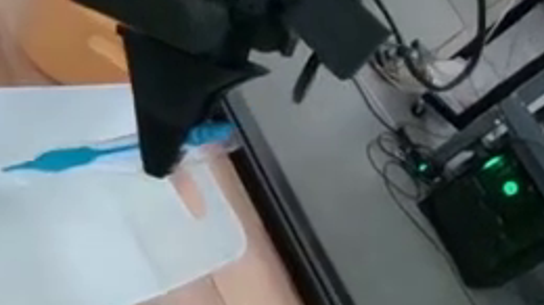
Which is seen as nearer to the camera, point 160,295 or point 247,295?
point 160,295

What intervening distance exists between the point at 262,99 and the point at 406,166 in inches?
36.64

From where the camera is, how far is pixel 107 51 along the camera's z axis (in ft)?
1.683

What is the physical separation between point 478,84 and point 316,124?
4.479 ft

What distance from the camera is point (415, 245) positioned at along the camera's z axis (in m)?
2.901

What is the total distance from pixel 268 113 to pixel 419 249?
886mm

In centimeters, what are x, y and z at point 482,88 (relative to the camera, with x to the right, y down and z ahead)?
(117.6, -35.0, 382.4)

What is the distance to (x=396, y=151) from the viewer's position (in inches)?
131.54

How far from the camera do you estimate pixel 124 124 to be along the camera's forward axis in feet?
1.618

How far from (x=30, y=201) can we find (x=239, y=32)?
212 millimetres

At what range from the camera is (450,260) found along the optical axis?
3.045 metres

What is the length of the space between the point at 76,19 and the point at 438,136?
3376 millimetres

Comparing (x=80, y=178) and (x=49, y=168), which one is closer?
(x=49, y=168)

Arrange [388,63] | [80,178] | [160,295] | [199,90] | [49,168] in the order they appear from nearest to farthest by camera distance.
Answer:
[199,90] → [160,295] → [49,168] → [80,178] → [388,63]

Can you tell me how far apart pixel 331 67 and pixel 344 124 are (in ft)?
9.193

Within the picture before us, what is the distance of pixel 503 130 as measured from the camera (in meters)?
3.241

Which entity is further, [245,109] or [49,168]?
[245,109]

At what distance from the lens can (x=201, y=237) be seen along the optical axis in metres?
0.471

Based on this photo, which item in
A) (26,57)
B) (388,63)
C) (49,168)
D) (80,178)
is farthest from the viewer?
(388,63)

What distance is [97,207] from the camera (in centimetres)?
49.1

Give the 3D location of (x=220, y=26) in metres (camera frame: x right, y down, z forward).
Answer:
(-0.020, -0.049, 0.280)

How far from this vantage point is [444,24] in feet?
14.247

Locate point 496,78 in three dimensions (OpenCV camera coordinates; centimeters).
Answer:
(126.0, -40.9, 383.2)
